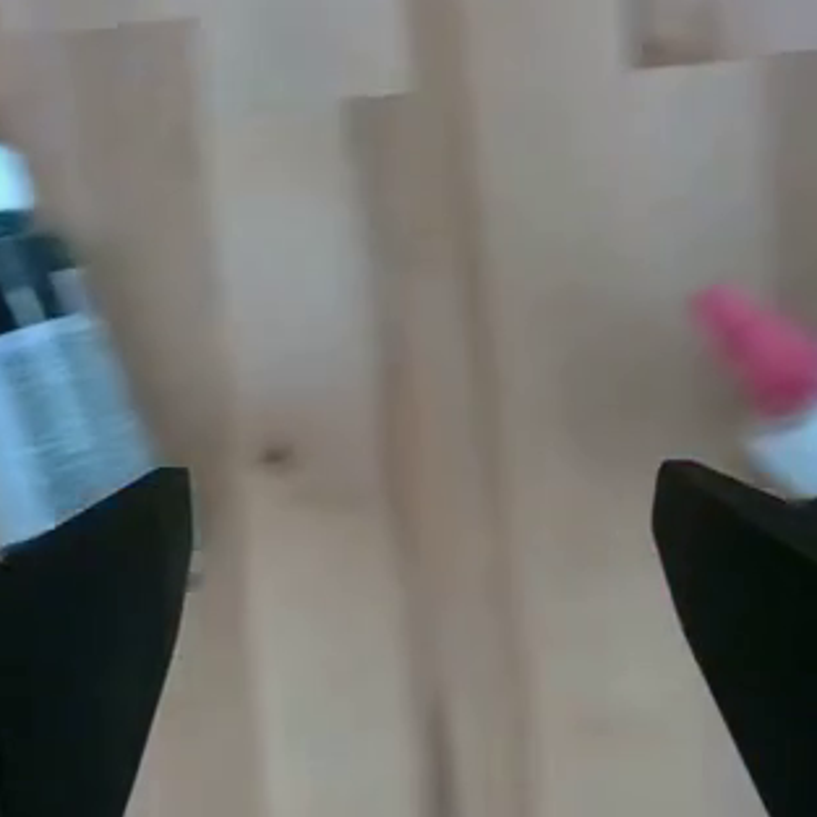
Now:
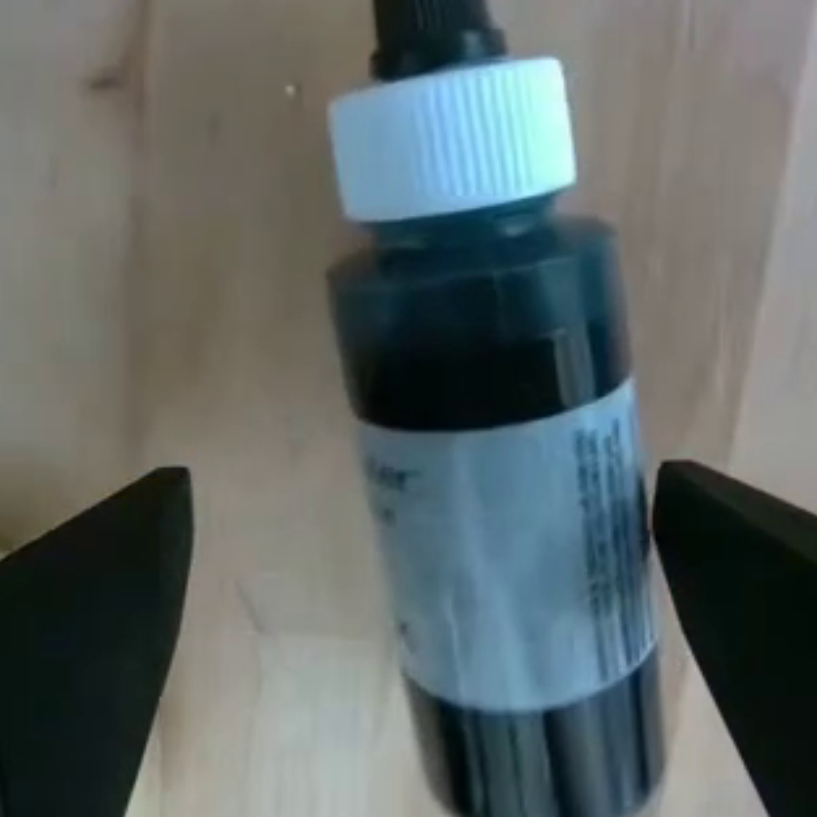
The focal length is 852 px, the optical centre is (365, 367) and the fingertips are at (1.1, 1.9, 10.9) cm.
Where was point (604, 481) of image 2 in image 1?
[58, 368]
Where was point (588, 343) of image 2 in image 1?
[34, 287]
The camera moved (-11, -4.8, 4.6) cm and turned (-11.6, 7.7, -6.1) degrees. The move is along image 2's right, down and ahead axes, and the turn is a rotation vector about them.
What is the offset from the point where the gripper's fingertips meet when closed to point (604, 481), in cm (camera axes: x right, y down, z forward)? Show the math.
Match in image 1: (58, 368)
Lens distortion: small
With the camera's turn undone = (58, 368) rotated by (11.6, -7.7, 6.1) degrees = (-77, 145)
Shift in x = -77 - 604 = -681 px
Pixels from centre = -77 - 365 = -442 px
Depth = (focal length * move right - pixels from centre * move ahead) / shift = (852 * (-11) - (-442) * 4.6) / (-681) = (-9372 - (-2033.2)) / (-681) = -7338.8 / (-681) = 10.8 cm
Right of the camera = (x - centre x) * depth / focal length = (604 - 365) * 10.8 / 852 = 3.0 cm
Down from the camera = (y - centre y) * depth / focal length = (481 - 367) * 10.8 / 852 = 1.4 cm
Offset = (right, down, depth) - fingertips = (3.0, 1.4, 10.8) - (1.1, 1.9, 10.9) = (1.9, -0.5, -0.1) cm
Would the fingertips close on that exact spot? yes
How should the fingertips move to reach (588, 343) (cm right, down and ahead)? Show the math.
Match in image 1: (34, 287)
Lens distortion: small
With the camera's turn undone = (34, 287) rotated by (11.6, -7.7, 6.1) degrees = (-104, 49)
Shift in x = -104 - 588 = -692 px
Pixels from centre = -104 - 365 = -469 px
Depth = (focal length * move right - pixels from centre * move ahead) / shift = (852 * (-11) - (-469) * 4.6) / (-692) = (-9372 - (-2157.4)) / (-692) = -7214.6 / (-692) = 10.4 cm
Right of the camera = (x - centre x) * depth / focal length = (588 - 365) * 10.4 / 852 = 2.7 cm
Down from the camera = (y - centre y) * depth / focal length = (343 - 367) * 10.4 / 852 = -0.3 cm
Offset = (right, down, depth) - fingertips = (2.7, -0.3, 10.4) - (1.1, 1.9, 10.9) = (1.6, -2.2, -0.5) cm
Would the fingertips close on that exact spot? no
